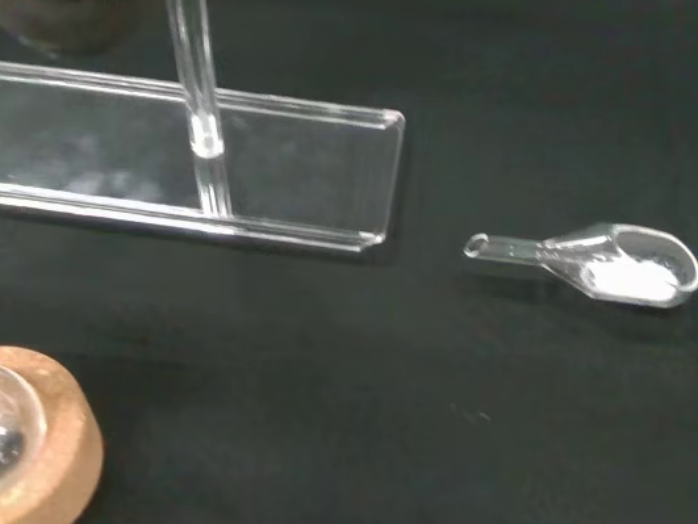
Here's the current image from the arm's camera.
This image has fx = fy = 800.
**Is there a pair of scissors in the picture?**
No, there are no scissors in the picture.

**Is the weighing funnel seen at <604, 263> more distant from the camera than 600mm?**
No.

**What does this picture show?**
It shows clear labware on a dark surface, including a transparent stand with an upright rod, a glass funnel-like piece, and part of a round tan ring holding something clear.

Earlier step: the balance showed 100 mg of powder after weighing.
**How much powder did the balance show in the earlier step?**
The balance showed 100 mg of powder.

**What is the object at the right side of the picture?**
It is a clear glass weighing funnel with a narrow stem, lying on its side.

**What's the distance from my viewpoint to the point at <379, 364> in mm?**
353

